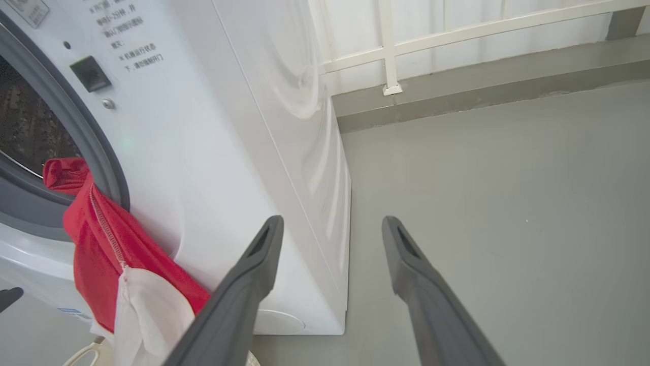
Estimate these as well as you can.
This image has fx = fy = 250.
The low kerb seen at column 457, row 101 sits 84.6 cm from the camera.
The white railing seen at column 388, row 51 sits 85.2 cm from the camera.
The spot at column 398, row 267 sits 8.2 cm from the camera.
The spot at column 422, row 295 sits 6.9 cm from the camera.
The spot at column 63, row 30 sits 15.4 cm from the camera.
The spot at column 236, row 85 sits 18.5 cm from the camera.
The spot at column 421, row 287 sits 7.0 cm from the camera.
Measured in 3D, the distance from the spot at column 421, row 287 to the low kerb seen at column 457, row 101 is 93.9 cm.
